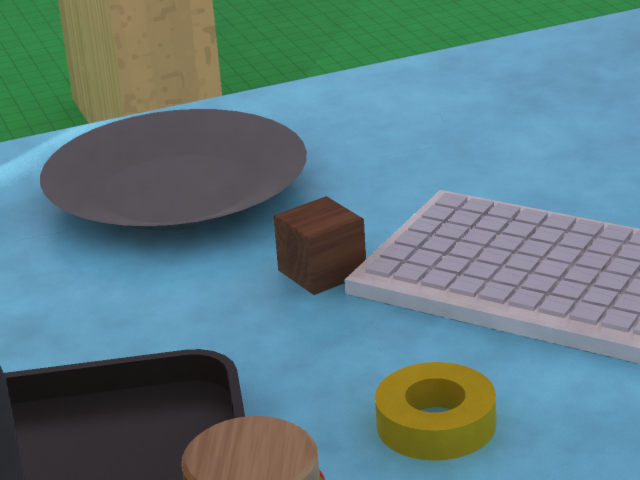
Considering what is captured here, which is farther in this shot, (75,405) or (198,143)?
(198,143)

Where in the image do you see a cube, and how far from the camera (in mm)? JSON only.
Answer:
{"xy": [319, 244], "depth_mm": 951}

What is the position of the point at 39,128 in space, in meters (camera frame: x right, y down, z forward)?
(-0.532, -0.211, 2.968)

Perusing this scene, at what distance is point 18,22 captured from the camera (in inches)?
137.48

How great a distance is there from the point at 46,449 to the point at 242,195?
301 millimetres

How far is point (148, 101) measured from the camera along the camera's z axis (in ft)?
8.628

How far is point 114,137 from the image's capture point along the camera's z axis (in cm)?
115.0

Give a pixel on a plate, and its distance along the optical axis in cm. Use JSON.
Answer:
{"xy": [173, 168], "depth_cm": 112.7}

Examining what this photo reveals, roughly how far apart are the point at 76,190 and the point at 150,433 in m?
0.295

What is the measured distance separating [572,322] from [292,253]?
0.183 meters

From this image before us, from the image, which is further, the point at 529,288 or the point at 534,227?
the point at 534,227

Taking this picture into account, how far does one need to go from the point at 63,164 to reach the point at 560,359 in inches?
16.08

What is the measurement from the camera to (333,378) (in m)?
0.882

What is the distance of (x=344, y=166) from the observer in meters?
1.122

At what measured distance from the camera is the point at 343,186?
109.4cm

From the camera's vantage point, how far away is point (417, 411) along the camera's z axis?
815mm

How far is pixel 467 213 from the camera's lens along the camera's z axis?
1.010 meters

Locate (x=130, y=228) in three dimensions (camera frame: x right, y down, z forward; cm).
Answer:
(-12.8, -0.8, 105.8)
